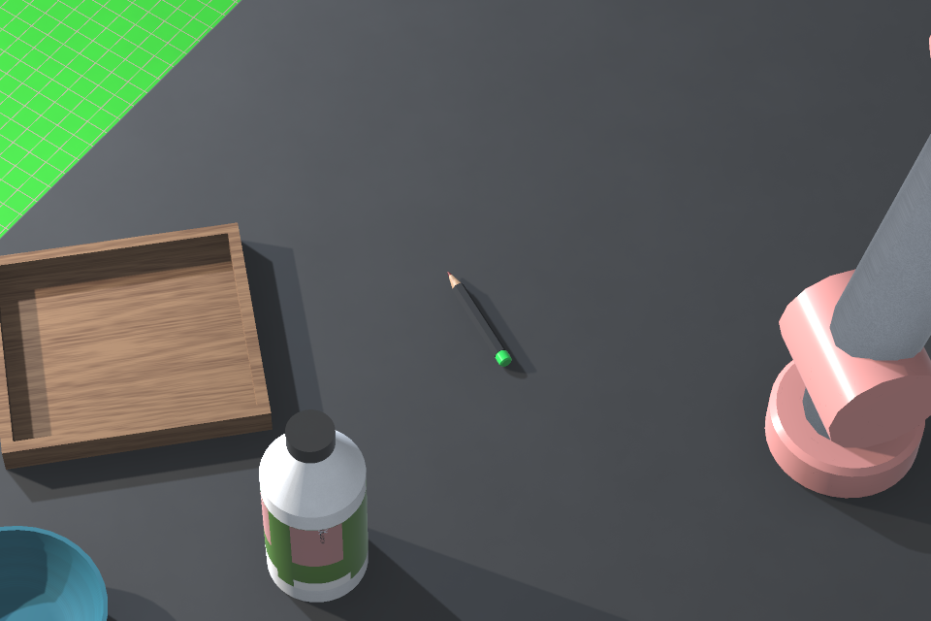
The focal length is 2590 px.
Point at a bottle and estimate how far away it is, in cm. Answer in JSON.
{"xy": [314, 509], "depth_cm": 156.7}
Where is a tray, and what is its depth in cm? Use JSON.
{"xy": [127, 346], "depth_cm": 176.3}
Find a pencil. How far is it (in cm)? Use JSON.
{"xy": [480, 322], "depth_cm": 177.3}
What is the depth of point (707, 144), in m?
1.877
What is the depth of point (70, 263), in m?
1.793
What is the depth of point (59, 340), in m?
1.765
